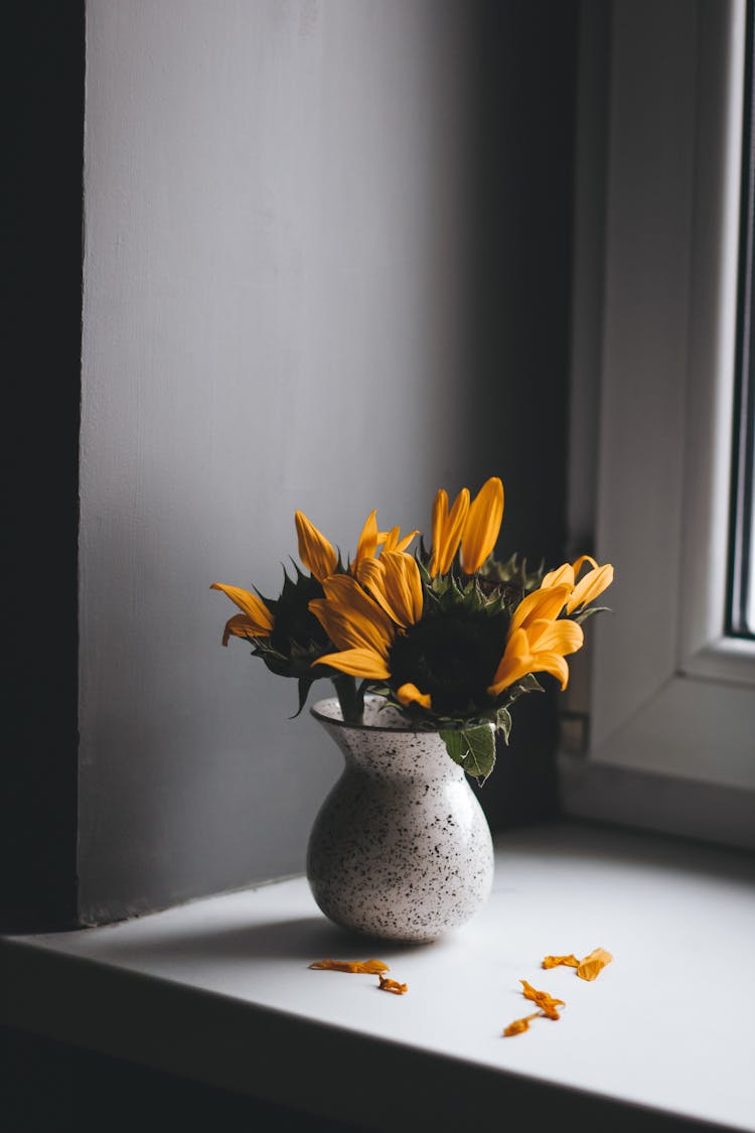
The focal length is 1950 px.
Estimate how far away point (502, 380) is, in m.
1.533
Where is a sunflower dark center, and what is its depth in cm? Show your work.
Location: (451, 659)
Edges: (391, 680), (505, 640)
Apparent size = sqrt((505 - 391)^2 + (680 - 640)^2) = 121 px
Real size: about 7.4 cm
Depth = focal length * real size / apparent size = 1950 * 7.4 / 121 = 119.3 cm
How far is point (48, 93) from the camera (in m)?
1.223
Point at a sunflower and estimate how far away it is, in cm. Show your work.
Location: (442, 638)
Edges: (315, 615), (578, 647)
Apparent size = sqrt((578 - 315)^2 + (647 - 615)^2) = 265 px
Real size: about 16.2 cm
Depth = focal length * real size / apparent size = 1950 * 16.2 / 265 = 119.2 cm
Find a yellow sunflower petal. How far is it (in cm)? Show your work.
Location: (482, 525)
Edges: (469, 573), (496, 476)
Apparent size = sqrt((496 - 469)^2 + (573 - 476)^2) = 101 px
Real size: about 6.5 cm
Depth = focal length * real size / apparent size = 1950 * 6.5 / 101 = 125.5 cm
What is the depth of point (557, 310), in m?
1.585
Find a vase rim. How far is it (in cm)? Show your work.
Location: (360, 727)
Edges: (310, 708), (436, 731)
Apparent size = sqrt((436 - 310)^2 + (731 - 708)^2) = 128 px
Real size: about 8.2 cm
Depth = focal length * real size / apparent size = 1950 * 8.2 / 128 = 124.9 cm
